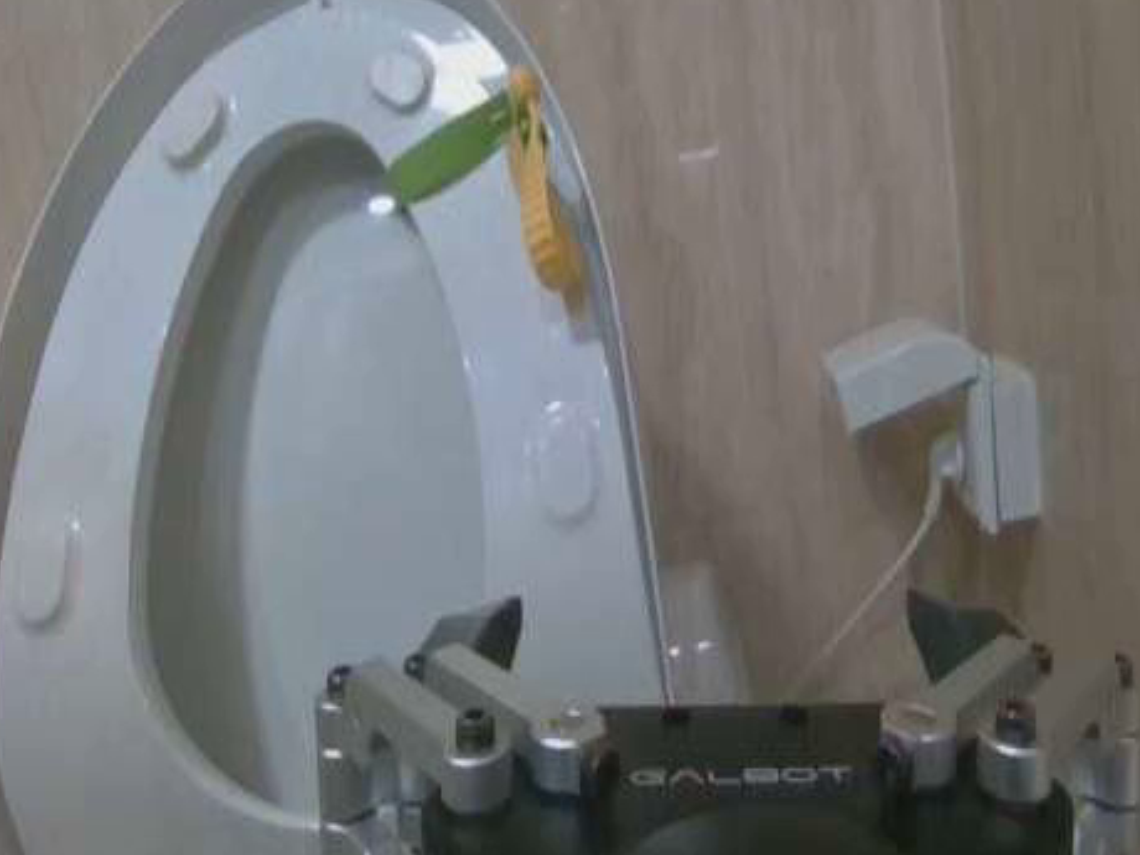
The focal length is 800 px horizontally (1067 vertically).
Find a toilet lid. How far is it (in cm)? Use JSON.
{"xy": [313, 425], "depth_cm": 51.0}
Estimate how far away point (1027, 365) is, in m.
0.641
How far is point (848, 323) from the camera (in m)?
0.769
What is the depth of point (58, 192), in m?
0.495
